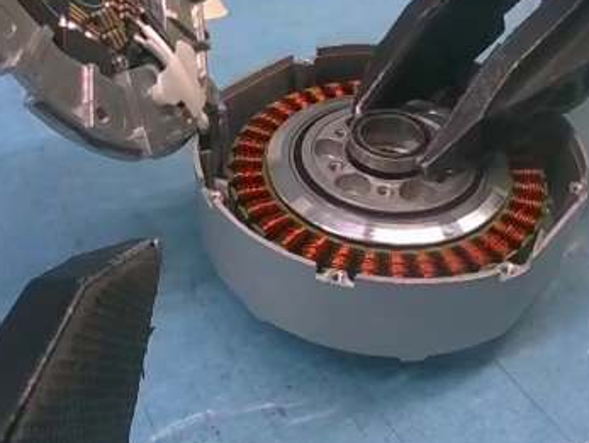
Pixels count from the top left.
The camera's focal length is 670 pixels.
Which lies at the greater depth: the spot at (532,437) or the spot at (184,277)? the spot at (184,277)
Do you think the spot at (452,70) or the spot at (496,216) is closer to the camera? the spot at (496,216)
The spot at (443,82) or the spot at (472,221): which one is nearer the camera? the spot at (472,221)
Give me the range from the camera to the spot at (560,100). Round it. around 15 cm
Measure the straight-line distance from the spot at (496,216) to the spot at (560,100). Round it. around 3 cm
